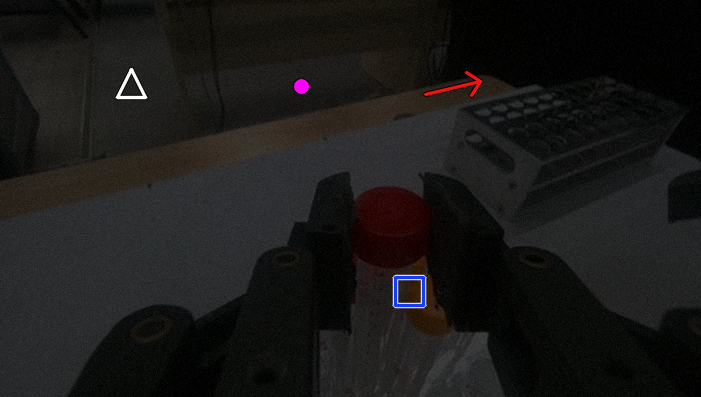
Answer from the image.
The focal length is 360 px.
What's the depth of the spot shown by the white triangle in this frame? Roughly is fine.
210 cm

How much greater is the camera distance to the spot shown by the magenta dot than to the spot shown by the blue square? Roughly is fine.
207 cm

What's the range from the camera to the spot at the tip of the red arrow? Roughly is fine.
66 cm

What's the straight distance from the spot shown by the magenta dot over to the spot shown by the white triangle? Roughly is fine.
100 cm

